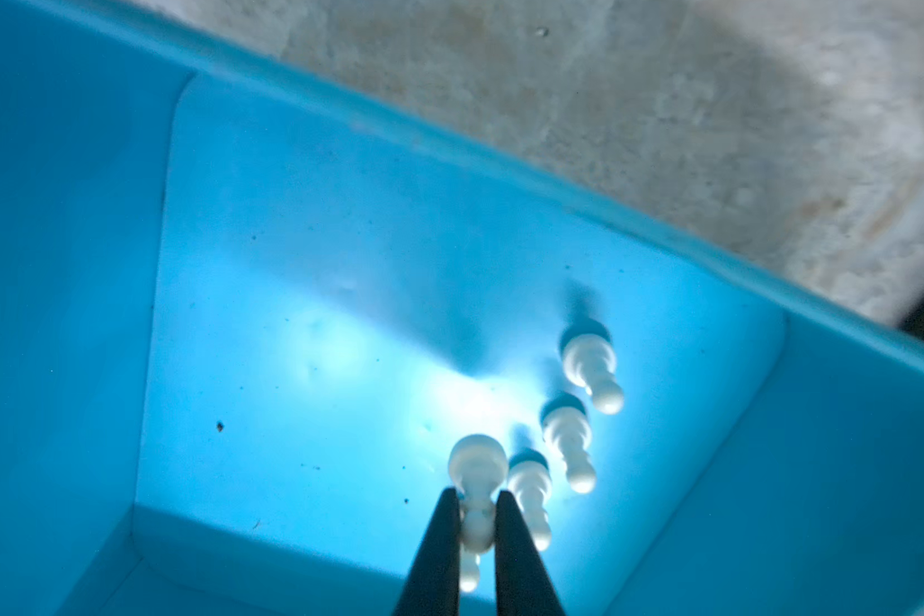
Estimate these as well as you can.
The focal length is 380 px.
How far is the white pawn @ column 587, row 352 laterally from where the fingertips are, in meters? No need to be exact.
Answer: Right by 0.03m
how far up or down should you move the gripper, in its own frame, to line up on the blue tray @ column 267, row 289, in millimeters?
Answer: Up by 39mm
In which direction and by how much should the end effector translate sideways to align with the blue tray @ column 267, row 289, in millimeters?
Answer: Left by 59mm
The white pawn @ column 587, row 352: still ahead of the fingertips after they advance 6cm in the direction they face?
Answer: No
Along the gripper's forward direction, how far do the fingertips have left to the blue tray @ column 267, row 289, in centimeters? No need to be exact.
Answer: Around 4cm
